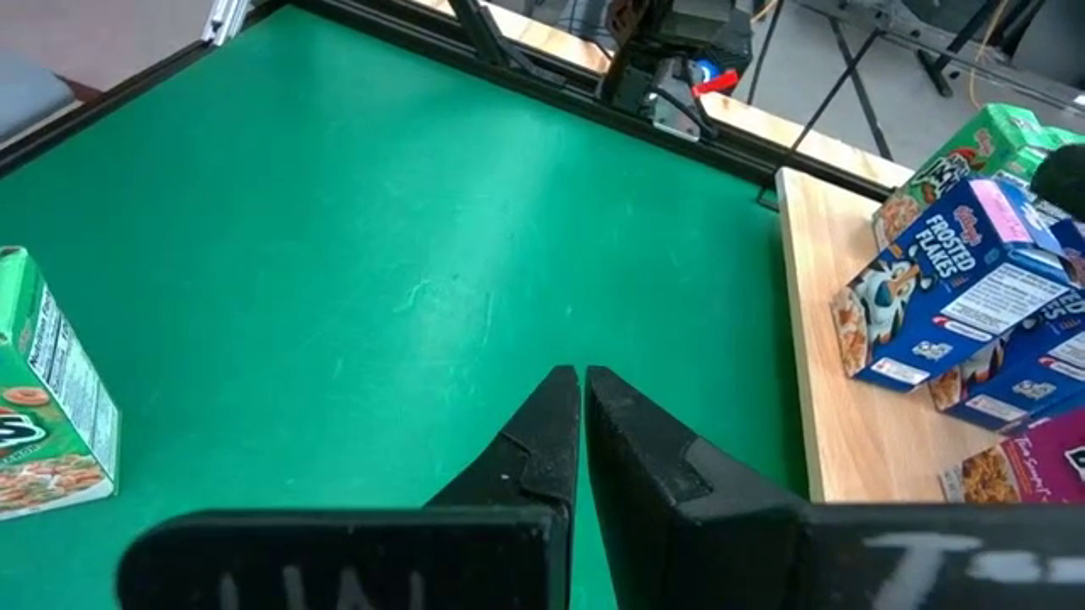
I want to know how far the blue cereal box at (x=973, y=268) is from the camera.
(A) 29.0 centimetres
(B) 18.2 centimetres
A

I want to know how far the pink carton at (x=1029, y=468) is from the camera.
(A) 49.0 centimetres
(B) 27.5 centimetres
B

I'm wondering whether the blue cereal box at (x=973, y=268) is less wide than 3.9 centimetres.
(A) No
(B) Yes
A

